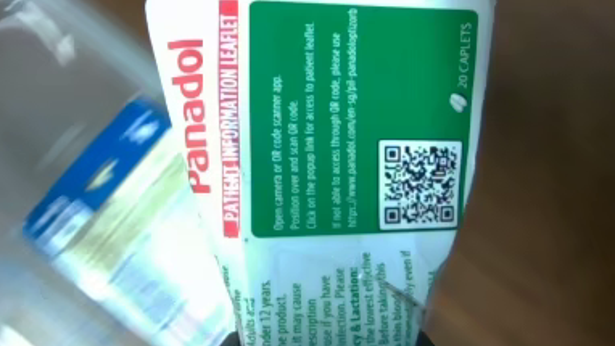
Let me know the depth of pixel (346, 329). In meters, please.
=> Close to 0.075m.
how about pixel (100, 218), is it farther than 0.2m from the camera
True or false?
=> true
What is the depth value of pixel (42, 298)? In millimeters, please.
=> Around 316mm.
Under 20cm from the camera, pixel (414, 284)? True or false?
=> true
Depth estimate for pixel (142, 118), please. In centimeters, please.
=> Roughly 29.9cm.
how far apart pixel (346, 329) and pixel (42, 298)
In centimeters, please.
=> It comes to 29.6cm.
